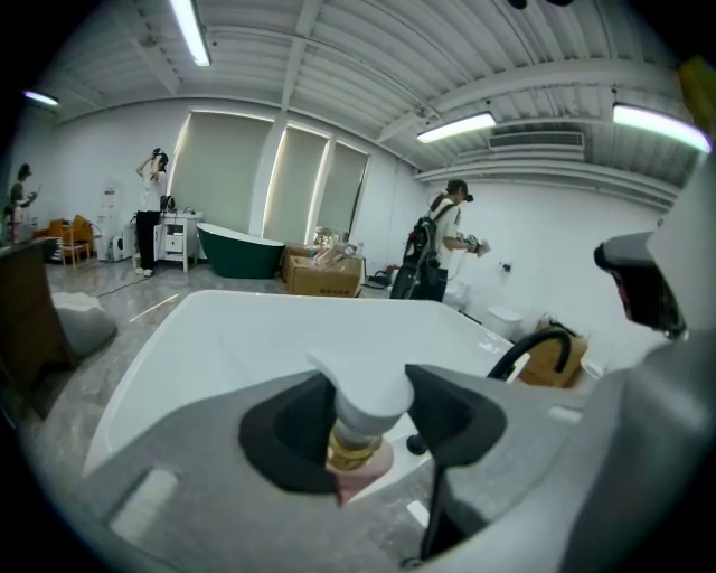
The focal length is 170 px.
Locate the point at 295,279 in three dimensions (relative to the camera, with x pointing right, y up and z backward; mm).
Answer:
(-690, 29, -1620)

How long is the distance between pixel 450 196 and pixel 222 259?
2.736 metres

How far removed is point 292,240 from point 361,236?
139.2 centimetres

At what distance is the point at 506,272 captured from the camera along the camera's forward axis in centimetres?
240.2

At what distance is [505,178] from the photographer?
2238 millimetres

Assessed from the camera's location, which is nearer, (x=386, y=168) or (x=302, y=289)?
(x=302, y=289)

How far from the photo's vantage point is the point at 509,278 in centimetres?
235.1

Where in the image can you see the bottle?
(363, 394)

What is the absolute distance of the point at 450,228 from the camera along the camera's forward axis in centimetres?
131.7

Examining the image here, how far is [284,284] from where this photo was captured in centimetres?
216.6

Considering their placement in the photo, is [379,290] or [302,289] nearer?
[302,289]

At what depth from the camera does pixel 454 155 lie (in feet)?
8.855

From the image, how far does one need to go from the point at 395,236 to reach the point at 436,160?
1.980 metres

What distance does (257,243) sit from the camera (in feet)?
6.485

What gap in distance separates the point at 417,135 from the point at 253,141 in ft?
8.656

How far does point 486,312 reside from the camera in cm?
266.5

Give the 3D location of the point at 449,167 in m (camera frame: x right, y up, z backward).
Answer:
(1.744, 2.384, -2.901)

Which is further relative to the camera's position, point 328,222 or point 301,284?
point 328,222
